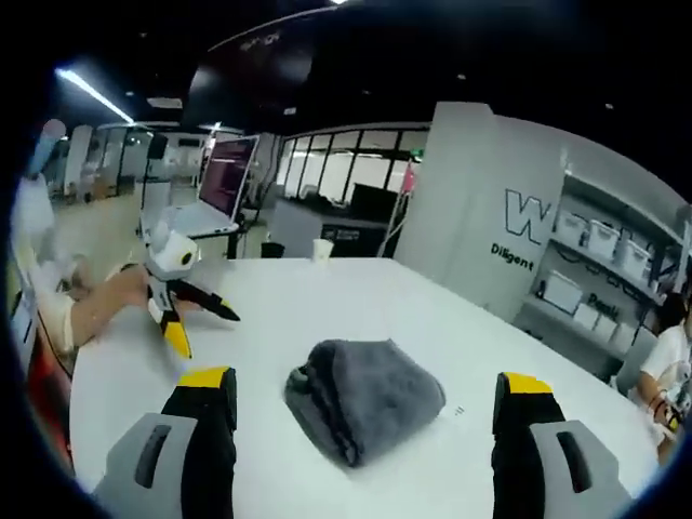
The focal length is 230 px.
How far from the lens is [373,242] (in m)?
2.77

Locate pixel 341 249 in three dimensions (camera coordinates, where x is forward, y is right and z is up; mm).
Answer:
(2481, -186, 214)

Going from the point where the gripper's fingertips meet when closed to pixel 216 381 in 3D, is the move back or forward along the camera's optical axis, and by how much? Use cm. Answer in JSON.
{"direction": "back", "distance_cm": 5.1}

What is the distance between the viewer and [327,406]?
23.5cm

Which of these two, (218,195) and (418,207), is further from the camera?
(418,207)

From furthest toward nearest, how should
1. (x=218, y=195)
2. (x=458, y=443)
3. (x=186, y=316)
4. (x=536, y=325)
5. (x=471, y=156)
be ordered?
(x=471, y=156) → (x=536, y=325) → (x=218, y=195) → (x=186, y=316) → (x=458, y=443)

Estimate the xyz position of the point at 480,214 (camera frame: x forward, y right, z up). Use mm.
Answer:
(2251, 1368, 608)

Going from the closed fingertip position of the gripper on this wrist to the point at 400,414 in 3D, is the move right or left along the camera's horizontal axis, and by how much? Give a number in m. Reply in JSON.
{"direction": "right", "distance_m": 0.040}

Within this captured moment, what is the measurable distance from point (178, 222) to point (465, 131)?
2.90 m

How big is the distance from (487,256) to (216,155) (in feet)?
8.30

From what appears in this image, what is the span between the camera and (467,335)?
1.928ft

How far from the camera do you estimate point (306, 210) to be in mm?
2371

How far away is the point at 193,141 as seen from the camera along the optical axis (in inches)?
163.11

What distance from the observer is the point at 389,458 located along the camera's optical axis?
0.716 ft

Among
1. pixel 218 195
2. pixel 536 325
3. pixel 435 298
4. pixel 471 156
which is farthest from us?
pixel 471 156

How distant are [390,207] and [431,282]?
2.58 metres

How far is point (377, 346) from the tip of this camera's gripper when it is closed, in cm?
24.6

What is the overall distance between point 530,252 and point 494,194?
0.75 m

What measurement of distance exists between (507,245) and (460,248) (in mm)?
565

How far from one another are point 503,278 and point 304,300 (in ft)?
7.60

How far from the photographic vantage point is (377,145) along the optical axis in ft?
12.76

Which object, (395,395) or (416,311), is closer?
(395,395)

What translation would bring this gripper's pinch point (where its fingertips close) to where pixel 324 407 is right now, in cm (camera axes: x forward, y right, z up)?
(11.2, -5.2, -11.3)

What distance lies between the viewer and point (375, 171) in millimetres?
3969

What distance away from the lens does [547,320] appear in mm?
1656

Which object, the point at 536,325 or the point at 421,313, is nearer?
the point at 421,313

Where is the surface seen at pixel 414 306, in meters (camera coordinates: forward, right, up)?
(0.697, 0.177, -0.118)
